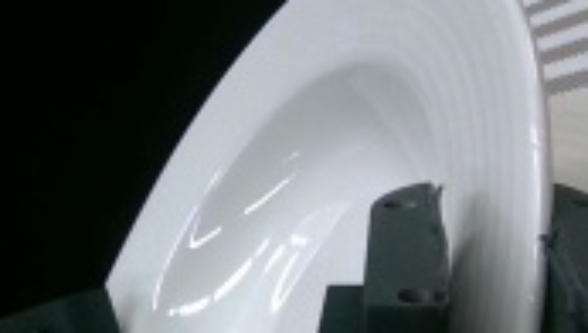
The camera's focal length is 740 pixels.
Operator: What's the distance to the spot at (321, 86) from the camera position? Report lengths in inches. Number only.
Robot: 7.9
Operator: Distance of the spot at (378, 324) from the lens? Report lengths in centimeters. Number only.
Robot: 7.5
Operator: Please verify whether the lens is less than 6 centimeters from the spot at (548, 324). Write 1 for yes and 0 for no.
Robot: 0
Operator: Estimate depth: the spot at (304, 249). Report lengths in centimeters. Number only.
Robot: 21.3
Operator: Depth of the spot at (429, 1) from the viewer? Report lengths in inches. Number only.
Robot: 6.0
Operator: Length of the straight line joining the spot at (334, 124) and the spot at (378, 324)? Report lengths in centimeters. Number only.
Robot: 13.0
